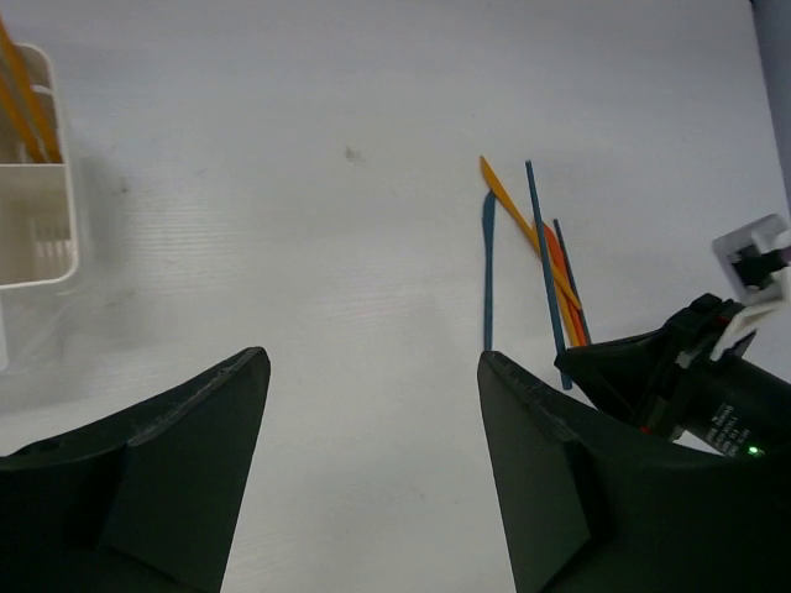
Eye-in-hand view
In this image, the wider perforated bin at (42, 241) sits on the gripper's left.
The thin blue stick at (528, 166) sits 0.42 m from the gripper's fingertips.
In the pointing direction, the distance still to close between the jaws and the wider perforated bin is 0.17 m.
